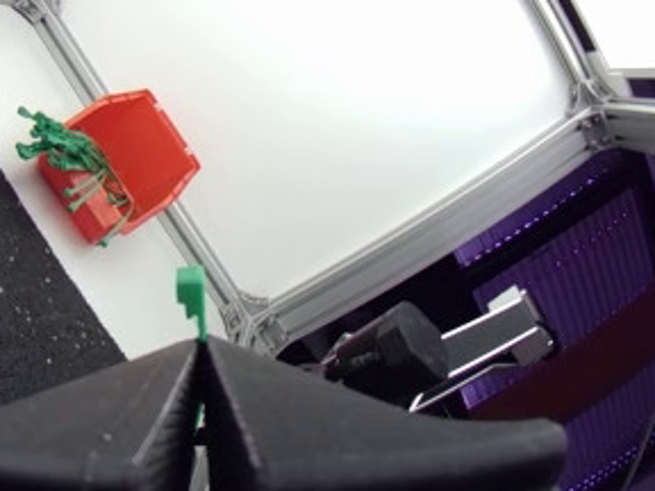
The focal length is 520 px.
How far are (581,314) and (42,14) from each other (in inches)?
117.75

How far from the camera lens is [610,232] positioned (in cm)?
264.9

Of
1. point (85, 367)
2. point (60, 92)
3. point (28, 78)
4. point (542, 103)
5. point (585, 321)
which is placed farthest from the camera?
point (585, 321)

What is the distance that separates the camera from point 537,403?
2.404 metres

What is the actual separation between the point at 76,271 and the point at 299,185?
43.6cm

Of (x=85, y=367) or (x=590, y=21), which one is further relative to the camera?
(x=590, y=21)

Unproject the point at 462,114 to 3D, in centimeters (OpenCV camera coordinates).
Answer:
(23.9, -21.6, 84.8)

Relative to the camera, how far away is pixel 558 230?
2.655m

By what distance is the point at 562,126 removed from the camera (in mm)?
826

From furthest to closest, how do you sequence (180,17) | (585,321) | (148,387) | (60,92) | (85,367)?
(585,321), (180,17), (60,92), (85,367), (148,387)

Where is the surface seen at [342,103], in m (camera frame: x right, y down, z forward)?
(0.030, -0.231, 0.830)

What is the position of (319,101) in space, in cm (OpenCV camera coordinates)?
(-0.8, -23.5, 82.6)

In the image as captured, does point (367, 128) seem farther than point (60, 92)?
Yes

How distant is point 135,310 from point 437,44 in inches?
24.90

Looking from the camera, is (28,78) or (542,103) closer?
(28,78)

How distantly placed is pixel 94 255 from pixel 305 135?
0.414m

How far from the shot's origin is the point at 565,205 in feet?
9.030

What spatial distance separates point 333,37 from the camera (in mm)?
798

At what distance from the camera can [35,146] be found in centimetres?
42.5

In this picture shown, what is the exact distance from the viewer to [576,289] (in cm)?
274.4

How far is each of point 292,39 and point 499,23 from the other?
0.366 m

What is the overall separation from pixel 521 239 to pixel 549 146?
2049 mm

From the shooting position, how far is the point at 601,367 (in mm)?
2377
